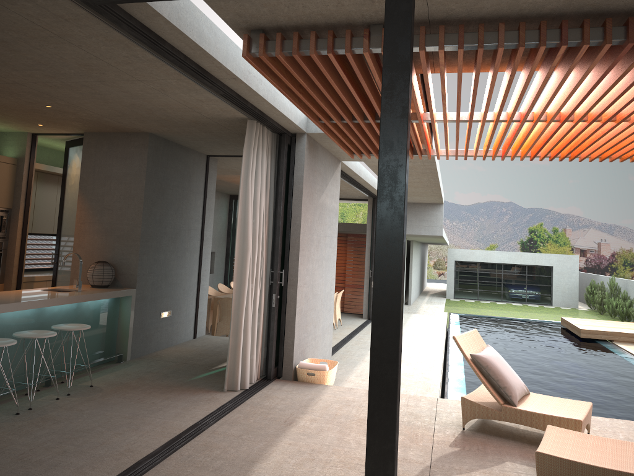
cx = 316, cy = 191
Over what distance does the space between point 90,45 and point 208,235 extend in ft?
17.8

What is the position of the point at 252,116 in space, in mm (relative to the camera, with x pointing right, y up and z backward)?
(-684, 802, -5840)

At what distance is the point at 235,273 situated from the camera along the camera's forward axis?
5.93 meters

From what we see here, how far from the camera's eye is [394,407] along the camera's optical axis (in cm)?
228

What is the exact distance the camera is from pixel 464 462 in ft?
13.9

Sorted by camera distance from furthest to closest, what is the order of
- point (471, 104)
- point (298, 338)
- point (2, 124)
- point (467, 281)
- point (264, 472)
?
point (467, 281) → point (2, 124) → point (298, 338) → point (471, 104) → point (264, 472)

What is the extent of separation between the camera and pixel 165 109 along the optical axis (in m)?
5.90

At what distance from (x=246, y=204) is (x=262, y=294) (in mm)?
1131

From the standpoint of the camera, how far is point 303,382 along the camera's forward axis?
6441 millimetres

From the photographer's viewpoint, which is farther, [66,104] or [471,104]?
[66,104]

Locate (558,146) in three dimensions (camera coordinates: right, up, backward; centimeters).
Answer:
(270, 51, -610)

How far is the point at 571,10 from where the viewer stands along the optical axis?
3020 mm

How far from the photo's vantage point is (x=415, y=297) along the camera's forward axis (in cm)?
2828

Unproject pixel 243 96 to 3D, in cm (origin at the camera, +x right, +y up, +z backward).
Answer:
(-70, 90, -521)

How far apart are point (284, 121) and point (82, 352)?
3546 mm

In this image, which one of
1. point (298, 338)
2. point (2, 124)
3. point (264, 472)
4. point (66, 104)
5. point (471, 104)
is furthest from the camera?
point (2, 124)

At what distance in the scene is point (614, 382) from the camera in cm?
866

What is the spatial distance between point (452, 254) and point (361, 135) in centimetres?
2617

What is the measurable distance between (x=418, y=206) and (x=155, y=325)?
989 cm

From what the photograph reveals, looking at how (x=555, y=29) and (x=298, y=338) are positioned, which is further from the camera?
(x=298, y=338)

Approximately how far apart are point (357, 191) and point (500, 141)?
7848 millimetres

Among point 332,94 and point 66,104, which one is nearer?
point 332,94

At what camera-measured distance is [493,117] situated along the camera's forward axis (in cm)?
497
